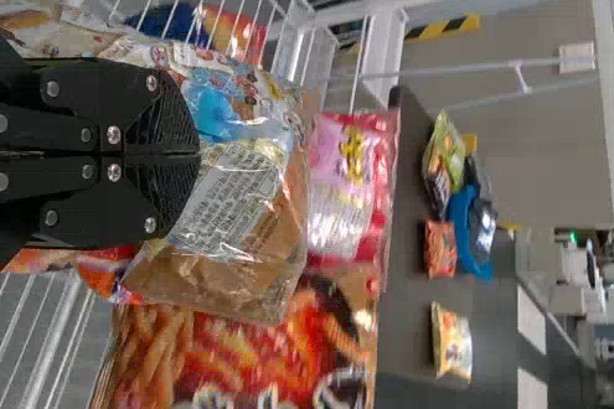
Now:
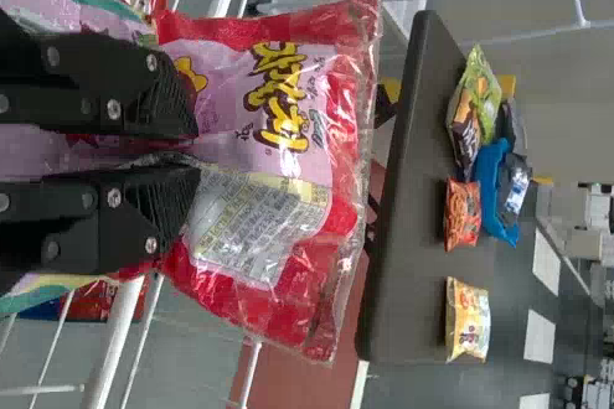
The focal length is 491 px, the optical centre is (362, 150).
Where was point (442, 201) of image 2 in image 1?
[422, 239]
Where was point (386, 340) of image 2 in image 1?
[384, 355]
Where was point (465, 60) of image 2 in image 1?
[434, 122]
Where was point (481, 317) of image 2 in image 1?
[463, 340]
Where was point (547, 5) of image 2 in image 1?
[498, 76]
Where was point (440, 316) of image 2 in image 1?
[428, 337]
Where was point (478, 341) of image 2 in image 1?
[462, 360]
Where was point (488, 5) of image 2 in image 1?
[450, 78]
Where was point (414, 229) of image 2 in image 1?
[401, 260]
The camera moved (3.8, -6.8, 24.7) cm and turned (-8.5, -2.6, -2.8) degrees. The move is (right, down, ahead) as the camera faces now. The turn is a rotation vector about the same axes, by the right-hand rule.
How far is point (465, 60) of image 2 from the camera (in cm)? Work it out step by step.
Same point in image 1: (434, 122)
Lens distortion: small
Corrected for the turn = (434, 122) rotated by (8.5, 2.6, 2.8) degrees = (462, 51)
Disparity in y = 51 − 60 = -9 px, too small to triangulate
Depth by eye ≈ 130.7 cm
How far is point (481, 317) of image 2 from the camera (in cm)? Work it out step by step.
Same point in image 1: (463, 340)
Lens distortion: small
Corrected for the turn = (463, 340) rotated by (8.5, 2.6, 2.8) degrees = (474, 267)
Disparity in y = 267 − 317 = -50 px
Pixels from centre = 267 − 150 = 117 px
Depth = (focal length × move down − pixels from centre × move ahead) ÷ disparity = (491 × (-6.8) − 117 × 24.7) ÷ (-50) = (-3338.8 − 2889.9) ÷ (-50) = -6228.7 ÷ (-50) = 124.6 cm
